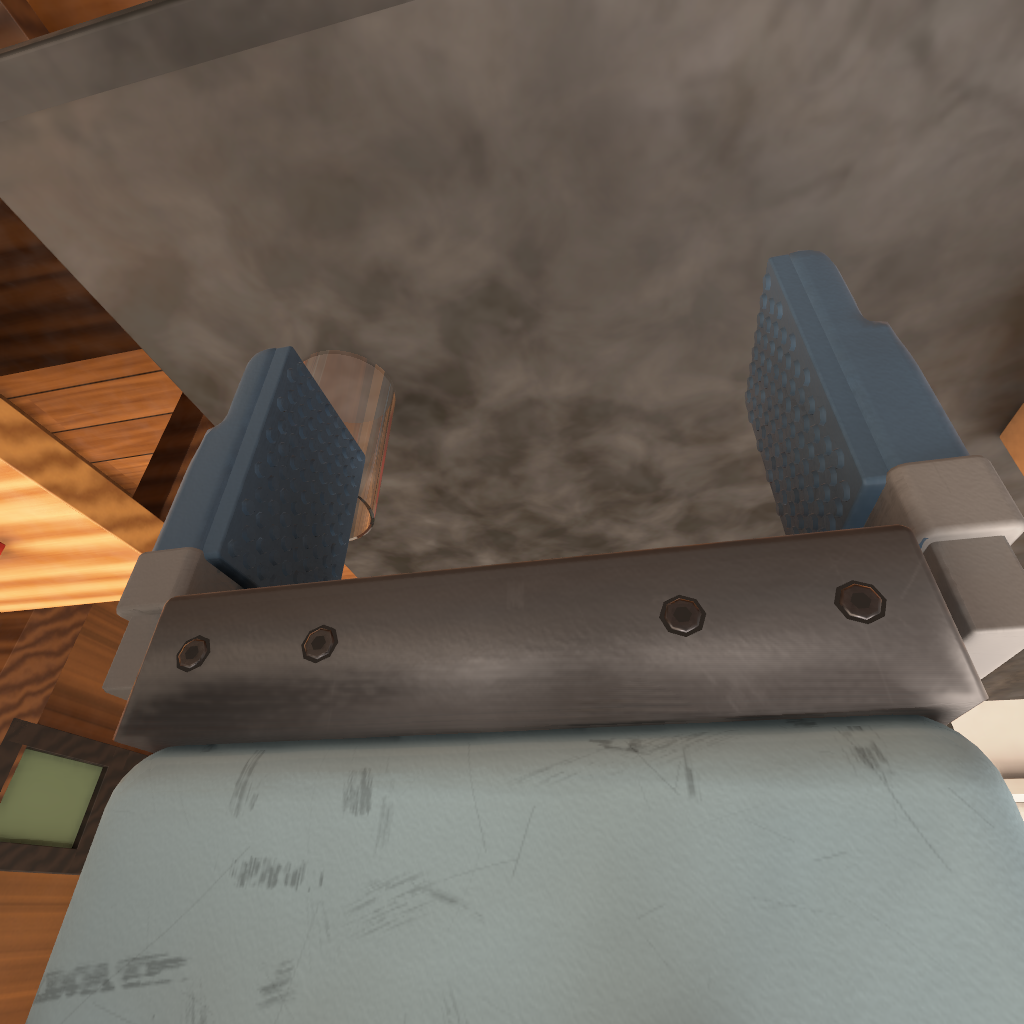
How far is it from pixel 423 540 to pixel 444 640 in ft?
1.401

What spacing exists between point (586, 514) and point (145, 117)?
0.344 metres

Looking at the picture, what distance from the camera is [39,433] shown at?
536mm

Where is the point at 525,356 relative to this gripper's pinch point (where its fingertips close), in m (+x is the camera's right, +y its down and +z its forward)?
(0.004, -0.057, 0.195)

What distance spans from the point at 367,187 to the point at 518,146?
6.7 cm

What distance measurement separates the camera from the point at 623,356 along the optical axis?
0.322m

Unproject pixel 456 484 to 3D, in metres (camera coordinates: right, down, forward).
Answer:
(-0.041, -0.020, 0.422)

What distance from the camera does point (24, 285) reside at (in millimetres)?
878

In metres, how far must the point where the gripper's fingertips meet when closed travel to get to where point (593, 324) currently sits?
0.194

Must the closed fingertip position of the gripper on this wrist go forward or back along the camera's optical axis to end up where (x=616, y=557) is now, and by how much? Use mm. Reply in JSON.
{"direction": "back", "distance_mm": 60}

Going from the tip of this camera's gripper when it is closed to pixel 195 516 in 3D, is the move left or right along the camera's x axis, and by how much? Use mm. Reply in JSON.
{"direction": "left", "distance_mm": 57}

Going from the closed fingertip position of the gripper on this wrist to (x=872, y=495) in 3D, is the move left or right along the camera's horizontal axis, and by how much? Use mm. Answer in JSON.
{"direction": "right", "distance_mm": 44}

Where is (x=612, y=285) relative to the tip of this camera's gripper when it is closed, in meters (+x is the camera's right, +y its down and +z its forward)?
(0.046, -0.082, 0.158)

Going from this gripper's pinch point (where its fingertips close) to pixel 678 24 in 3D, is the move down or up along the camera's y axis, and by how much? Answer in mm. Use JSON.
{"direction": "up", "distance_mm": 140}

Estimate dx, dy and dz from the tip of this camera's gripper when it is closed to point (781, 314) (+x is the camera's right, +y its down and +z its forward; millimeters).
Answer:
(43, -4, -28)

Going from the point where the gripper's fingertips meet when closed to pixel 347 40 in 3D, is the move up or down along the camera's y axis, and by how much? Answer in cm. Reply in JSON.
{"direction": "up", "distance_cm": 13.9}

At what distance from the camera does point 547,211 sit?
0.255 metres

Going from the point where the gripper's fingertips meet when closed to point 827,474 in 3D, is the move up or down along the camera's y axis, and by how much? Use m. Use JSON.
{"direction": "down", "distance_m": 0.025}

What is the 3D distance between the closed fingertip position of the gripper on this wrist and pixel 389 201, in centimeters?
17.4

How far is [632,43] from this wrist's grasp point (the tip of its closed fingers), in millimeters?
163
